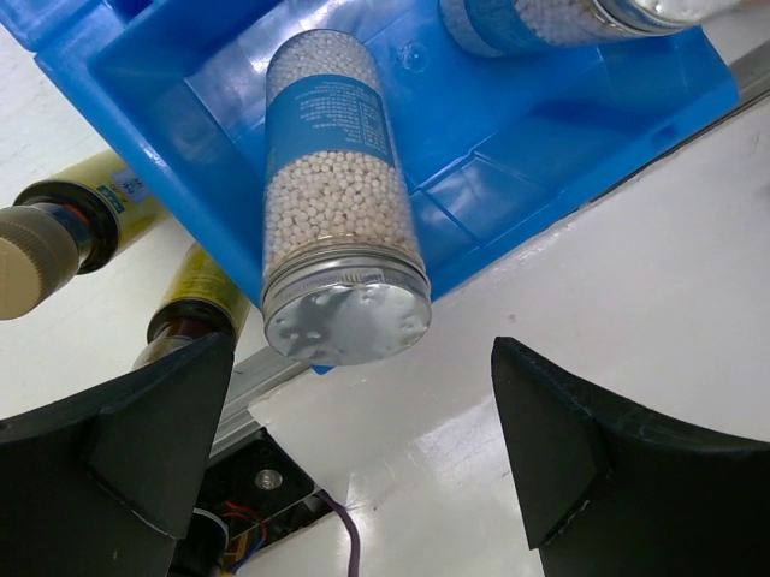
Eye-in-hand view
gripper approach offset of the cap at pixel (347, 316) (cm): 1.1
